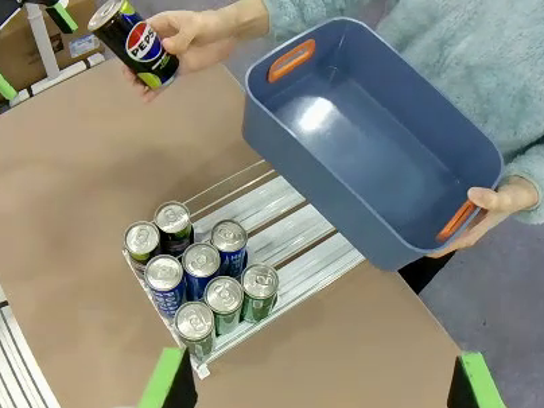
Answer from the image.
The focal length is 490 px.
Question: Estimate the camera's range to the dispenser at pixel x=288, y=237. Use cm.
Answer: 83.0 cm

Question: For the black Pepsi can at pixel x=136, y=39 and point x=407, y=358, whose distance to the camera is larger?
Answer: Point x=407, y=358

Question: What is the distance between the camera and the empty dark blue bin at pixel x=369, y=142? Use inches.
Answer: 25.8 in

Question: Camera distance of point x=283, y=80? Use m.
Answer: 0.635 m

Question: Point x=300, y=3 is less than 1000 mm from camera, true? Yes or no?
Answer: Yes

